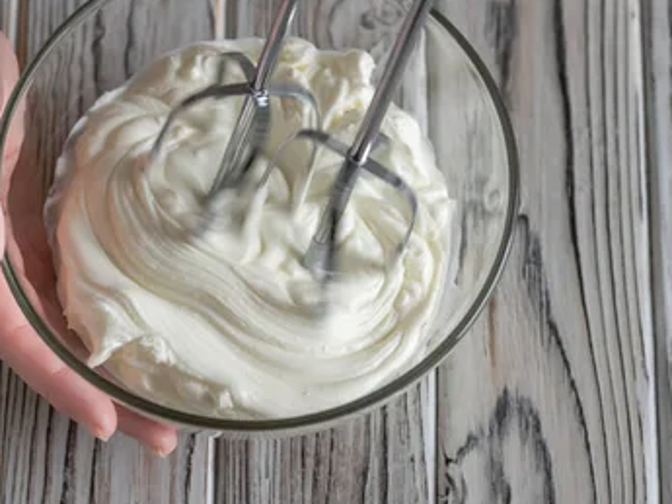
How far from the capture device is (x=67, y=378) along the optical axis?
61cm

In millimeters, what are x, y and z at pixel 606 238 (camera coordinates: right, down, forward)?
(168, -9, 736)

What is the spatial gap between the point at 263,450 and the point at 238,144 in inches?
8.1

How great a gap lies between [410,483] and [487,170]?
0.19 metres

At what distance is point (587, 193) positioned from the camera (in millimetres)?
743

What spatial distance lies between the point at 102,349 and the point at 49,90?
6.8 inches

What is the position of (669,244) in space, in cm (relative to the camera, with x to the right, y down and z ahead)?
(21, -1, 74)

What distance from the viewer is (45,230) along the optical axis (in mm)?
616

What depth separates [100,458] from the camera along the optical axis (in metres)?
0.67

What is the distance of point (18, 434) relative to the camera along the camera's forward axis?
0.67 m

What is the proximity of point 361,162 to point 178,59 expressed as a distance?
0.17 m

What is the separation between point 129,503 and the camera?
26.3 inches

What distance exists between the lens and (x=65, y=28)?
613mm

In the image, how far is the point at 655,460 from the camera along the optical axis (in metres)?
0.70

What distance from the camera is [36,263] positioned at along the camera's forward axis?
0.61 meters

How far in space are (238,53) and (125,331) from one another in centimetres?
18

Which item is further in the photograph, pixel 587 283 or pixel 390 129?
pixel 587 283

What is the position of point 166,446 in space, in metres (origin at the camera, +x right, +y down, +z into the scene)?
(-0.09, 0.11, 0.64)

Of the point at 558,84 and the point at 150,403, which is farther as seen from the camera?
the point at 558,84

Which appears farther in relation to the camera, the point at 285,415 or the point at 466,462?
the point at 466,462

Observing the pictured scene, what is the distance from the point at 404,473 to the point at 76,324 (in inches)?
8.8
